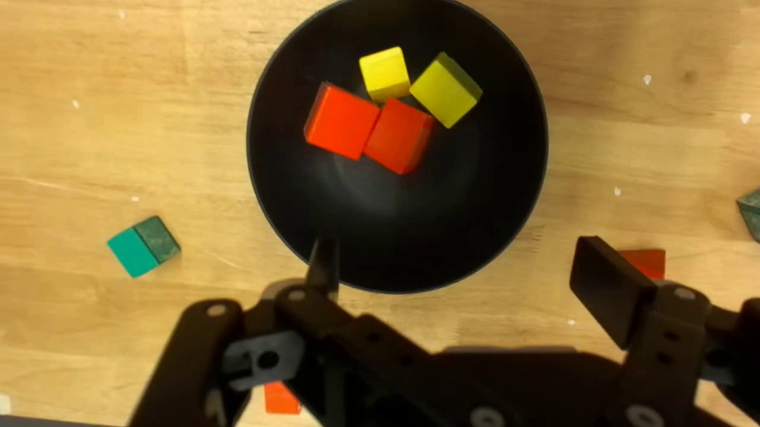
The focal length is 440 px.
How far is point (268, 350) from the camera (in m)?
0.112
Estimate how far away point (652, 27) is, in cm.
28.2
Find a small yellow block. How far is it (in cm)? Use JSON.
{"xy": [447, 91], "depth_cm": 27.1}
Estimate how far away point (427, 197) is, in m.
0.310
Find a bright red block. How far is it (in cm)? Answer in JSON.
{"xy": [399, 138], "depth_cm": 27.6}
